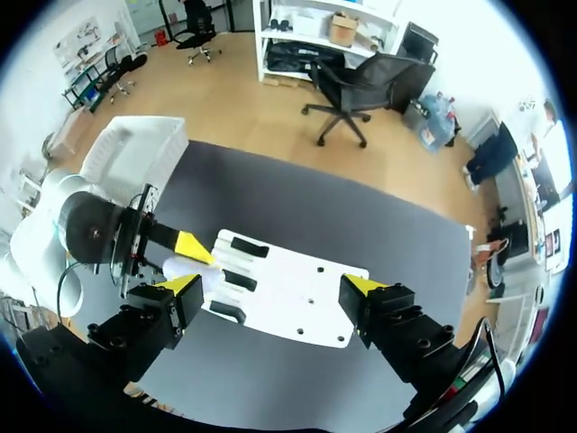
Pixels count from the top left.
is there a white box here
yes

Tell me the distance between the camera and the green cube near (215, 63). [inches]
not in this picture

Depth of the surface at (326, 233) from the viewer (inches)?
14 in

